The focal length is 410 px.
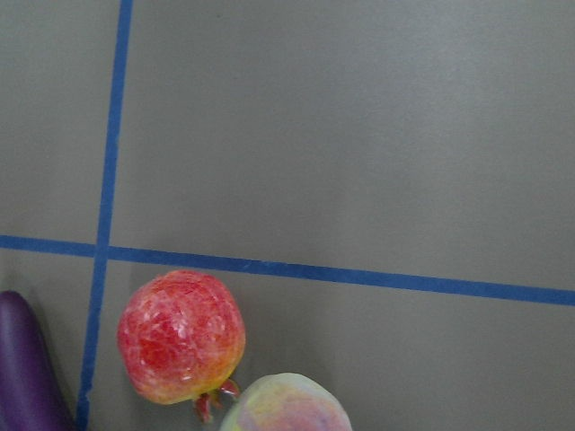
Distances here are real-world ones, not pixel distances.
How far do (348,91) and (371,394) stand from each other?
0.215m

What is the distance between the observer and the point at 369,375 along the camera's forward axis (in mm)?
285

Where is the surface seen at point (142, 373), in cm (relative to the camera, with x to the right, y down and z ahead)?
(-8.1, 8.9, 23.1)

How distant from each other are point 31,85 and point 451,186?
329mm

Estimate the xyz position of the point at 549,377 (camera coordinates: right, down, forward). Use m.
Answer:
(0.174, 0.109, 0.274)

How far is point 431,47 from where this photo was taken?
0.299 meters

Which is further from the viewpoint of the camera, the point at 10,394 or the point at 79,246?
the point at 79,246

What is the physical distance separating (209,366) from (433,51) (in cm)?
26.0

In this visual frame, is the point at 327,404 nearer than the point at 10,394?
Yes

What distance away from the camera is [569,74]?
28.8 cm

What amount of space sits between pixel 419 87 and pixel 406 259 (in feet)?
0.404

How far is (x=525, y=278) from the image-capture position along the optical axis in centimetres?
28.1

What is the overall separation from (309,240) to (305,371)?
0.300 feet

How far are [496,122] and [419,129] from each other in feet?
0.175

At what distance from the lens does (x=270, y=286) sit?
29.6 centimetres

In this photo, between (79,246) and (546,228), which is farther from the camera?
(79,246)

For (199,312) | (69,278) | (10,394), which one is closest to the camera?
(199,312)

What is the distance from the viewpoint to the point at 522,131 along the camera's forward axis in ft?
0.947

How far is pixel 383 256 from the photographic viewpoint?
29.1 centimetres

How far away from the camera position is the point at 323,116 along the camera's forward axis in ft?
0.992

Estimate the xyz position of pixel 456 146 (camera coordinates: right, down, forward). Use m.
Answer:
(0.119, -0.047, 0.292)

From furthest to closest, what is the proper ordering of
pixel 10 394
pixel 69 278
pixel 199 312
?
1. pixel 69 278
2. pixel 10 394
3. pixel 199 312

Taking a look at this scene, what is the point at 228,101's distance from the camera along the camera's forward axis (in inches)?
12.20
